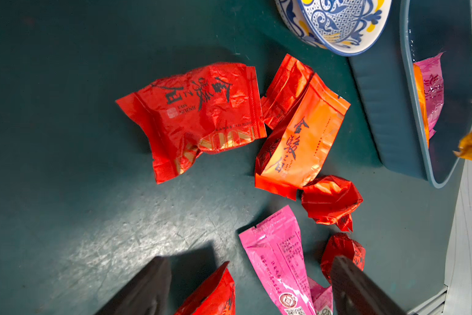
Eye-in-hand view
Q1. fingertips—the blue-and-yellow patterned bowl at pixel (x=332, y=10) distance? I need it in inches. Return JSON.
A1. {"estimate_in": 8.4}

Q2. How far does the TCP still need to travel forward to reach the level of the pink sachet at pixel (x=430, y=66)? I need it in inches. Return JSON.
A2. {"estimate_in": 9.5}

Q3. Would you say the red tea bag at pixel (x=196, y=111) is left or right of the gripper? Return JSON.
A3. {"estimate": "left"}

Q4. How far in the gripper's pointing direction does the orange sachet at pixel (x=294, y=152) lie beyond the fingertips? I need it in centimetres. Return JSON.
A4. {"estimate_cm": 9.3}

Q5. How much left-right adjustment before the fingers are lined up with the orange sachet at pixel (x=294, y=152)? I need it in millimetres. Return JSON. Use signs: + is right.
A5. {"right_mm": 35}

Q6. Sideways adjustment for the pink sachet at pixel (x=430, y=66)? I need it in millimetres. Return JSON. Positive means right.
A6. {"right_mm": 245}

